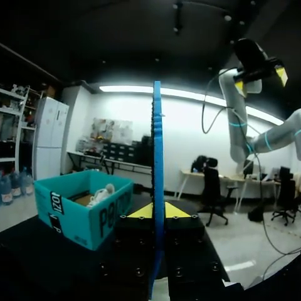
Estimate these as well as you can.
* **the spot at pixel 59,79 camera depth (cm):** 270
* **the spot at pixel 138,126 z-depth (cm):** 331
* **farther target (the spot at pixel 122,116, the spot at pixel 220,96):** spot at pixel 122,116
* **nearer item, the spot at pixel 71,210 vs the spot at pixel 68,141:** spot at pixel 71,210
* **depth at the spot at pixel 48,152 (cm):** 243
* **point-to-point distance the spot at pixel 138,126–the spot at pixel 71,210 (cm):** 311
